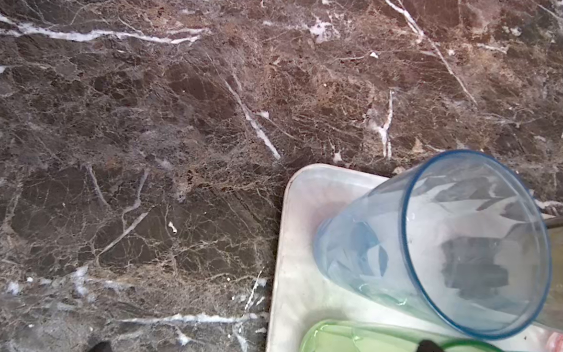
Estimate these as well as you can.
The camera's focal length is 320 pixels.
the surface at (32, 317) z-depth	8in
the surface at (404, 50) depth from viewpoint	14in
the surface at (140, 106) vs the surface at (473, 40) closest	The surface at (140, 106)
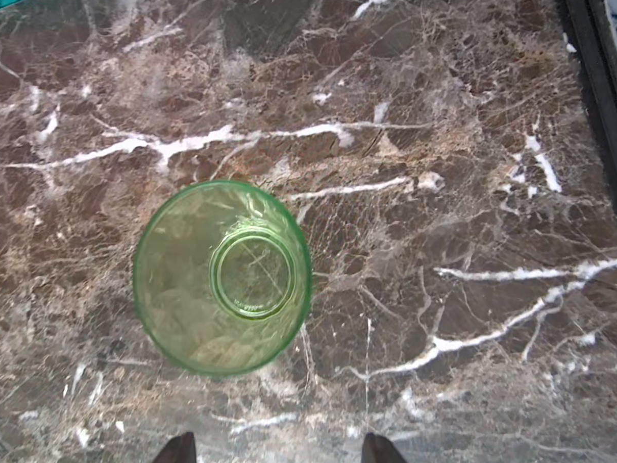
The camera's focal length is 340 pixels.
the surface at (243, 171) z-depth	10in
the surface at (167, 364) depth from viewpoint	9in
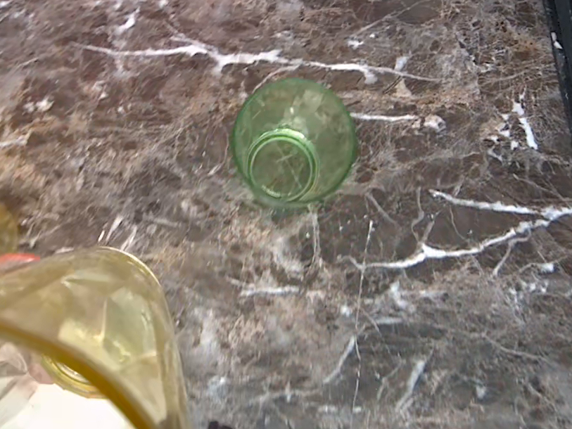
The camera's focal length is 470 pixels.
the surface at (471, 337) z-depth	17in
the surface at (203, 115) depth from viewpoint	16in
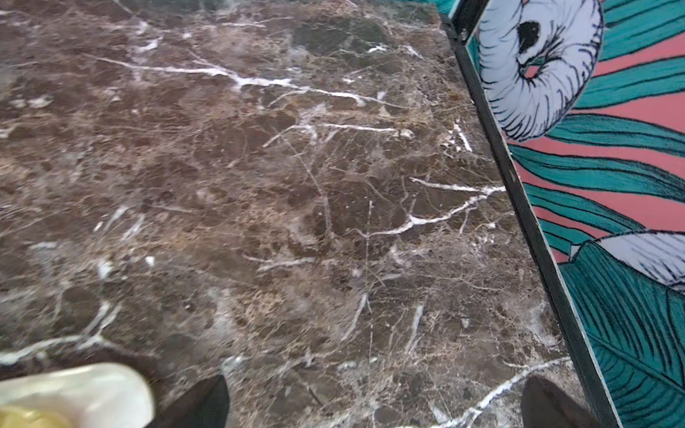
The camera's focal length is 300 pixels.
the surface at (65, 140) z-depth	11in
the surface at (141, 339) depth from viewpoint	9in
